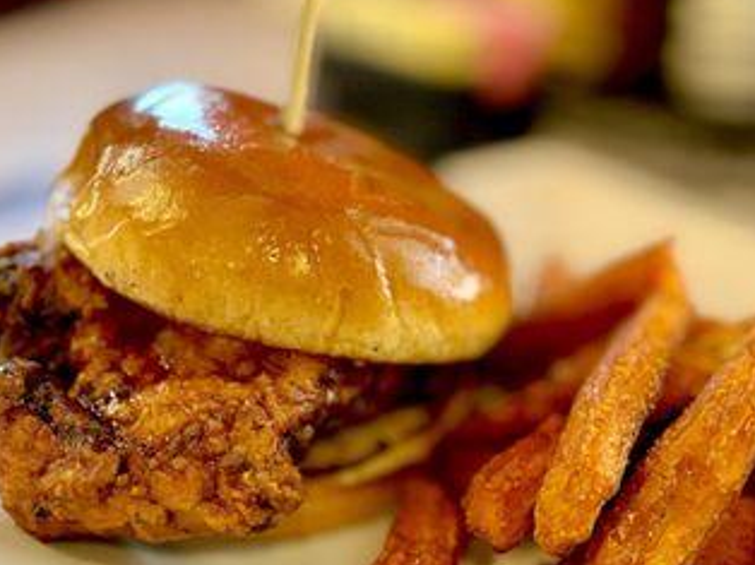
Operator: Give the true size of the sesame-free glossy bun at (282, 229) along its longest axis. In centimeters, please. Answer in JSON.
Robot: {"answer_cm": 10.8}
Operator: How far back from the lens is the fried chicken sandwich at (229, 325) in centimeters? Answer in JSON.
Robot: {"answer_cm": 46.8}
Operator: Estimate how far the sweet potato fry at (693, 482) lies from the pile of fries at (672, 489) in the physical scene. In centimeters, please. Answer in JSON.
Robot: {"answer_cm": 0.5}
